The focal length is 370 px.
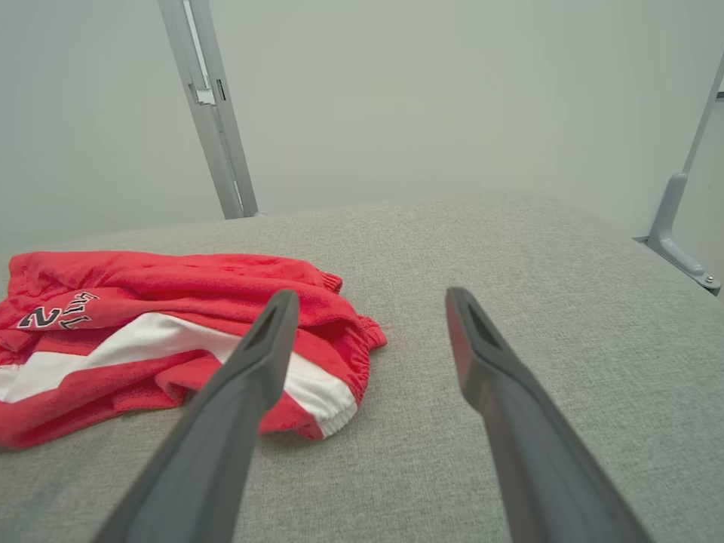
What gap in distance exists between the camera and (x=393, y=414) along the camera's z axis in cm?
21.6

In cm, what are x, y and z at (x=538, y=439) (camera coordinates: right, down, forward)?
(3.1, 3.0, 6.6)

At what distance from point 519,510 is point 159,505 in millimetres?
58

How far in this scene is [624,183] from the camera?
843mm

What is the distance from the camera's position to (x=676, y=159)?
83.0cm

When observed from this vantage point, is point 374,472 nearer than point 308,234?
Yes

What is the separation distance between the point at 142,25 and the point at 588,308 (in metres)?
0.70

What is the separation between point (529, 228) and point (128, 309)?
367 mm

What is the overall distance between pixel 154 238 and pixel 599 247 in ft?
1.52

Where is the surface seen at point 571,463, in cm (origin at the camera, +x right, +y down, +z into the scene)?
(3.5, 3.2, 6.1)

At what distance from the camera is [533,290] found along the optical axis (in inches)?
11.90

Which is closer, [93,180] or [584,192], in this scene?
[93,180]

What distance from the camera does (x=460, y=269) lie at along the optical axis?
0.33 metres

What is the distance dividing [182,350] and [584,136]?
845 mm

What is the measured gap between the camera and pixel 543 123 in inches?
28.67

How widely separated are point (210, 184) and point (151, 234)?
0.30m

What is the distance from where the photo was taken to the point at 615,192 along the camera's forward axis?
33.54 inches

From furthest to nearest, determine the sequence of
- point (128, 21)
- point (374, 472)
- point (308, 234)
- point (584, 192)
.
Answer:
point (584, 192) > point (128, 21) > point (308, 234) > point (374, 472)

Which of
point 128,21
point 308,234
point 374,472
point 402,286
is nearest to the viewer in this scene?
point 374,472

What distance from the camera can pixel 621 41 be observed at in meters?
0.66

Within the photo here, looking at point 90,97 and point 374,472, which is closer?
point 374,472

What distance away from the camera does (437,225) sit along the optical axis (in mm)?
400

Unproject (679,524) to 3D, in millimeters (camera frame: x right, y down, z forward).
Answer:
(148, 118, 167)
